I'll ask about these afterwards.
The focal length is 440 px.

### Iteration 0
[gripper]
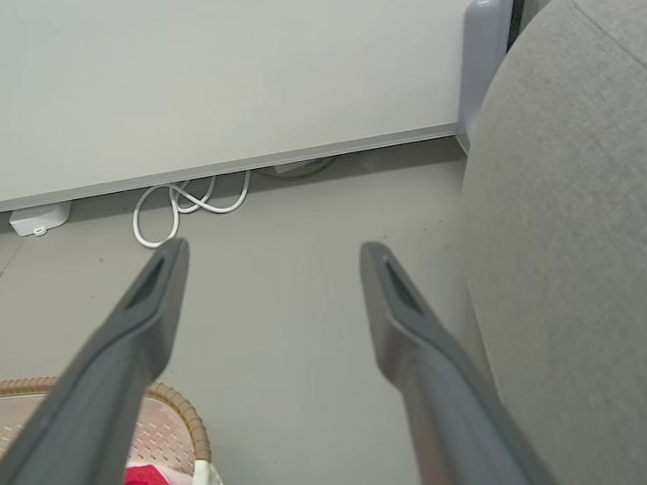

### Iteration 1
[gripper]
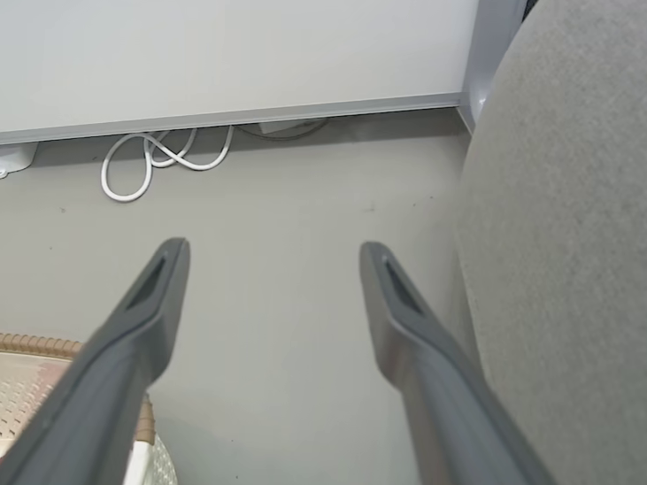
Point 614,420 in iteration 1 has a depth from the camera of 14.9 cm.
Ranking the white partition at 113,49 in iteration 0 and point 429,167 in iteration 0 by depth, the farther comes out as point 429,167 in iteration 0.
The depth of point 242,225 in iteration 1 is 54.2 cm.
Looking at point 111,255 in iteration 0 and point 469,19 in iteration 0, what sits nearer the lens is point 469,19 in iteration 0.
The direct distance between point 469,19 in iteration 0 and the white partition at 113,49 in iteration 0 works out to 42.8 cm.
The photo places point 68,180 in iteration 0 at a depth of 62.6 cm.
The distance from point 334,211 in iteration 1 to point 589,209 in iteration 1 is 39.3 cm.
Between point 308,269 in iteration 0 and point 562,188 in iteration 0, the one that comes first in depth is point 562,188 in iteration 0.
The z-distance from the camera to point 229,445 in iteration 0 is 42.7 cm.
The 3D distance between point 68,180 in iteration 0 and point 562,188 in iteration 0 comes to 65.8 cm.
